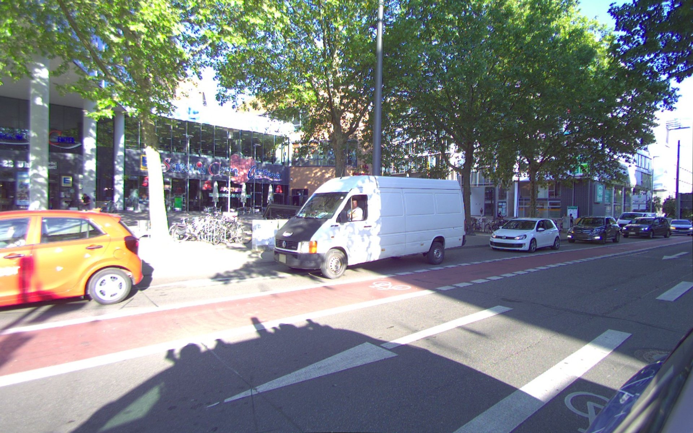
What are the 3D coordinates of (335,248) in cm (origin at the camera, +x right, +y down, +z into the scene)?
(-16, 81, 830)

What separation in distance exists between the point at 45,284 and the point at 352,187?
607cm

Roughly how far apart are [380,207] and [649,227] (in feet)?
92.6

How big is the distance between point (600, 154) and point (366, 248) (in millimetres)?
34535

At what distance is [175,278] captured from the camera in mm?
7946

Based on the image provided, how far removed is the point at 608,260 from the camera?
11.9m

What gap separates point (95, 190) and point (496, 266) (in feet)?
117

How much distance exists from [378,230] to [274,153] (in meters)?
37.9

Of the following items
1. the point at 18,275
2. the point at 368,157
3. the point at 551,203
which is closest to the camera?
the point at 18,275

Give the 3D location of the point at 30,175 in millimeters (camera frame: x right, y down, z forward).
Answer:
(-17091, -1947, 19688)

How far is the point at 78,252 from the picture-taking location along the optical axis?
554cm

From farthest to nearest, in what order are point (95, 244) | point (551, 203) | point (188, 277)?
point (551, 203) > point (188, 277) > point (95, 244)

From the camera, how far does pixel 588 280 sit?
8.22 metres

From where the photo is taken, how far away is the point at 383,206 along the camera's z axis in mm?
9426

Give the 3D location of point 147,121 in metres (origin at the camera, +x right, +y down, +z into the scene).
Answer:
(-7.09, -3.18, 13.06)

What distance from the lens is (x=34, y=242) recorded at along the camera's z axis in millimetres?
5241

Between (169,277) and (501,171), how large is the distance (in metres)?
37.6

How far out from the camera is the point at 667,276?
348 inches

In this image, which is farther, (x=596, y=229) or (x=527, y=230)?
(x=596, y=229)

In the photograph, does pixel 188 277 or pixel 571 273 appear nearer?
pixel 188 277

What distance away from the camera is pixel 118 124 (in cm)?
3400

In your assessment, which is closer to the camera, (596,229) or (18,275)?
(18,275)

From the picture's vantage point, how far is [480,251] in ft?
47.6
